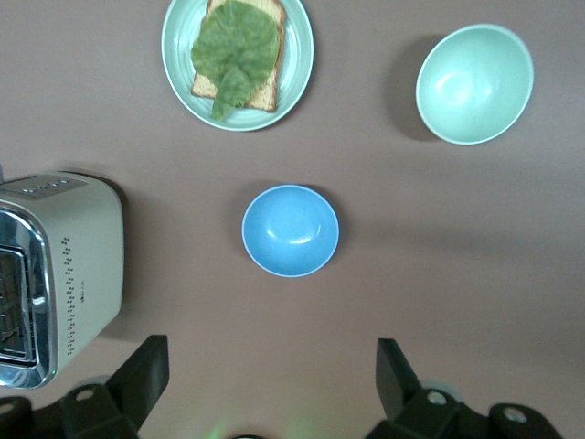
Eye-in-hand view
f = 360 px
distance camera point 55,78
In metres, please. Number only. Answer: 0.505
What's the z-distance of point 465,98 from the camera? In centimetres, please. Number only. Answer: 46.4
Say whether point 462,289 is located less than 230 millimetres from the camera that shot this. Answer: no
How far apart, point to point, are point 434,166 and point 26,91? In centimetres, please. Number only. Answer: 60.2
